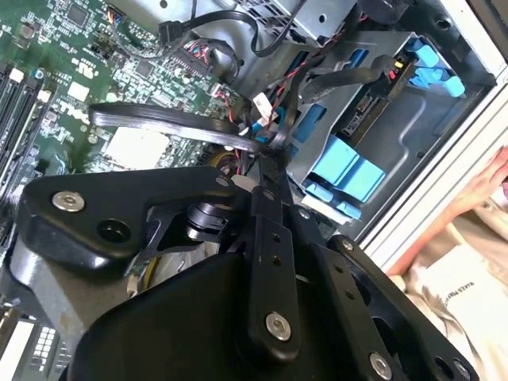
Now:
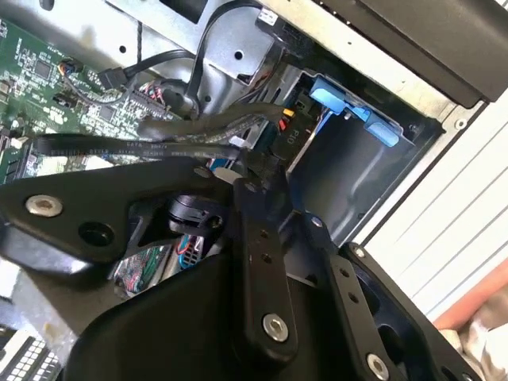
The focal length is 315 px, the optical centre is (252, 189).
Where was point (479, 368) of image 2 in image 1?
[417, 300]
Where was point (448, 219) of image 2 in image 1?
hidden
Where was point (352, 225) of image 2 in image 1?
[410, 164]
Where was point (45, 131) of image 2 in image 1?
[70, 86]
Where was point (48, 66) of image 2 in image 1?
[84, 12]
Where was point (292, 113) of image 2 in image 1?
[401, 65]
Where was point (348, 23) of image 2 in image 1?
out of view
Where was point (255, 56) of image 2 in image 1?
[334, 20]
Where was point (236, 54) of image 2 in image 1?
[321, 17]
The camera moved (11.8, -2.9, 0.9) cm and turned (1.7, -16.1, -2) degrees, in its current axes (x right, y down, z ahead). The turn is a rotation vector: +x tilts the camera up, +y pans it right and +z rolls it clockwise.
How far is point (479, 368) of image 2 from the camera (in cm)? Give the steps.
In image 1: (417, 300)
Lens distortion: small
Without the rotation = (417, 300) rotated by (-1.7, 16.1, 2) degrees = (551, 346)
Shift in x = 551 - 479 = 72 px
Pixels from centre = 551 - 252 = 299 px
Depth = (focal length * move right - pixels from centre * move ahead) / shift = (315 * 11.8 - 299 * 0.9) / 72 = (3717 - 269.1) / 72 = 3447.9 / 72 = 47.9 cm
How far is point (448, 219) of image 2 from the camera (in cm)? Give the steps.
In image 1: hidden, so can't triangulate
Depth by eye: about 35.4 cm
